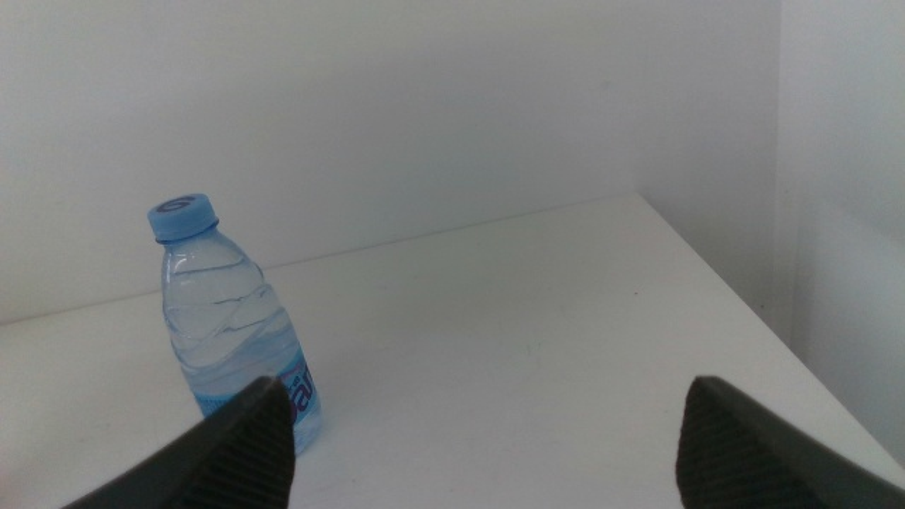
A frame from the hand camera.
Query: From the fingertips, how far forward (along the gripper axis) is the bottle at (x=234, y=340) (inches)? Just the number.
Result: 7.9
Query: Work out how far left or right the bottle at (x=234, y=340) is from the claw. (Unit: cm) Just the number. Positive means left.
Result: 12.2
